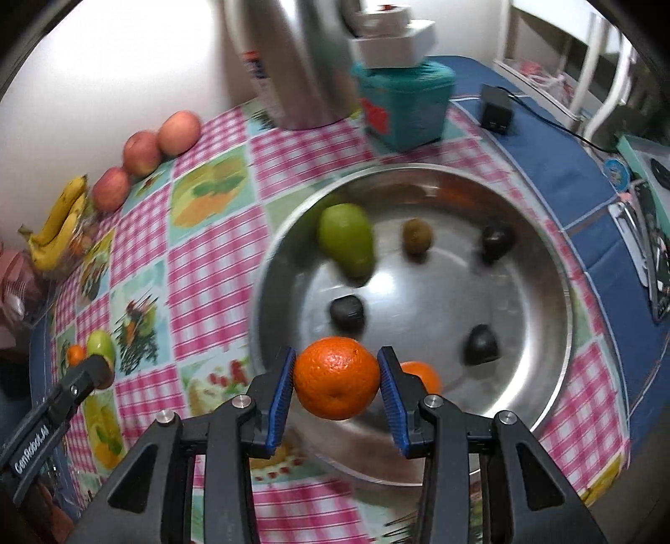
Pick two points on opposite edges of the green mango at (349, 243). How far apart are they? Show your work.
Real size ~ 3.9 cm
Edges: (320, 246), (375, 242)
Size in pixels = sqrt((375 - 320)**2 + (246 - 242)**2) = 55 px
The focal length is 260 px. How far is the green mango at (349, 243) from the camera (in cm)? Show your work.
Depth = focal length * real size / size in pixels = 260 * 3.9 / 55 = 18.4 cm
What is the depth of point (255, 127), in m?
0.290
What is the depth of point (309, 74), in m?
0.201
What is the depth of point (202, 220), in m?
0.244
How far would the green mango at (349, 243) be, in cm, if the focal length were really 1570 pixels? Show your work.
Depth = focal length * real size / size in pixels = 1570 * 3.9 / 55 = 111.3 cm
